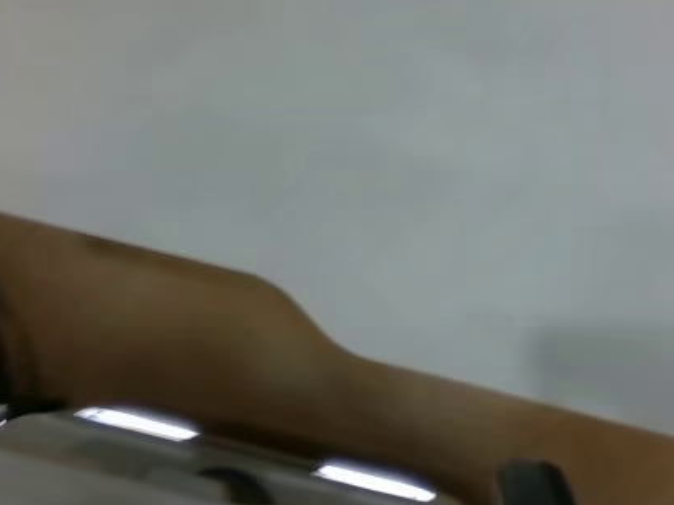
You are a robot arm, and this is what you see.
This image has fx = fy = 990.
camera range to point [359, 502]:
0.863m
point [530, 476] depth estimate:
0.118m
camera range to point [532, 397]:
0.447m
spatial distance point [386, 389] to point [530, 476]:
1.087m
